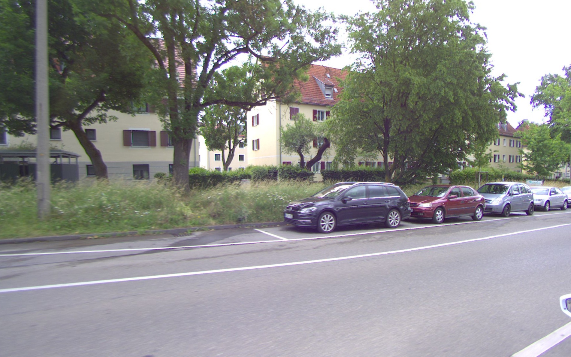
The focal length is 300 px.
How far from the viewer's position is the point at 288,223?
9.91 meters

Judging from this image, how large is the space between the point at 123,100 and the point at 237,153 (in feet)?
164

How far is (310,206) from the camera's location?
8.72 m

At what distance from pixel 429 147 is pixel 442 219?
1095 centimetres

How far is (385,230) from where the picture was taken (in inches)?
347

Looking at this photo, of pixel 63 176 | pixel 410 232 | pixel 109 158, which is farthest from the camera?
pixel 109 158

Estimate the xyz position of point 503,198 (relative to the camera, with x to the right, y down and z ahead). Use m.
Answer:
(10.22, 0.89, 13.75)

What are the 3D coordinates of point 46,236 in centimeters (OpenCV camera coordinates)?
(-570, 133, 711)

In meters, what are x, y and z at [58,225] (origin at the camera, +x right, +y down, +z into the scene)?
(-5.86, 1.16, 7.67)

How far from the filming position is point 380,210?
31.5ft

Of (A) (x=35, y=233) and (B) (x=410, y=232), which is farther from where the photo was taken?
(B) (x=410, y=232)

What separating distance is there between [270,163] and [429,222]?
2374 cm

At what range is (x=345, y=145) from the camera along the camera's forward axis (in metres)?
19.7

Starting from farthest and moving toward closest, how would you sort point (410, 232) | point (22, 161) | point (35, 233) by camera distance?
point (22, 161)
point (410, 232)
point (35, 233)

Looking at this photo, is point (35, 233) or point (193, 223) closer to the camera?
point (35, 233)

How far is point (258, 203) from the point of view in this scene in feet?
34.6

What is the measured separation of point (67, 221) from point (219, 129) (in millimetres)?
37714

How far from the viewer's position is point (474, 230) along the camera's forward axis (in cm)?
917

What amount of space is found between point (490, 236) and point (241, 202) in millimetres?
7722

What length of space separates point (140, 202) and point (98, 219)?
1.90m

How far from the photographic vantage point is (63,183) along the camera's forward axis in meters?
11.8

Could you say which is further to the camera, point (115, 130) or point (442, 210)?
point (115, 130)

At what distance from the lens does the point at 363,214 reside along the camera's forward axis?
920 cm
